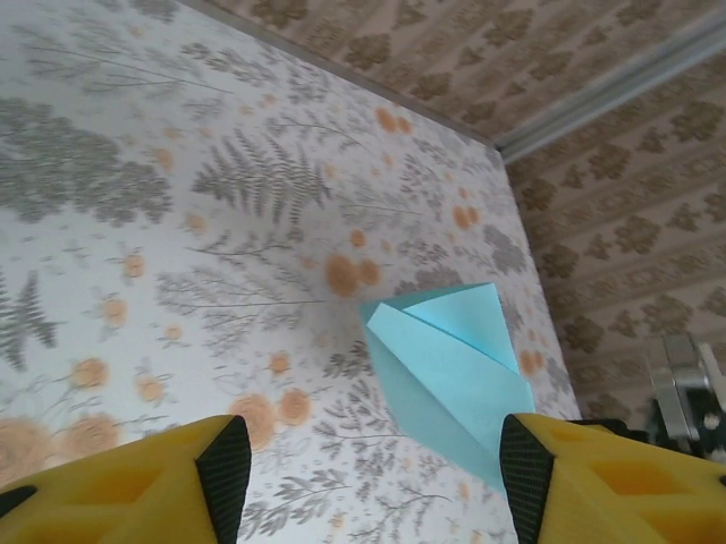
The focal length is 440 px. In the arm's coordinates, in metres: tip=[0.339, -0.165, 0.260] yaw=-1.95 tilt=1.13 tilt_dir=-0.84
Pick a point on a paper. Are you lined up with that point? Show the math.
Paper: at (439, 345)
Where the gripper would land if lowered vertically: (81, 482)
Offset right in the image ≈ 0.129 m
Offset up in the image ≈ 0.069 m
Image right, in the arm's axes = (cos(yaw), sin(yaw)) = (cos(-1.95), sin(-1.95)) = (-0.370, -0.929)
Image up, in the arm's axes = (-sin(yaw), cos(yaw)) = (0.929, -0.370)
Move = offset right × image right + offset up × image up = 0.129 × (-0.370, -0.929) + 0.069 × (0.929, -0.370) = (0.016, -0.145) m
Target = tip + move = (0.339, -0.165) + (0.016, -0.145) = (0.355, -0.310) m
Distance to move = √(0.016² + (-0.145)²) = 0.146 m
Lined up (within 0.02 m)? 0.146 ≥ 0.02, so no
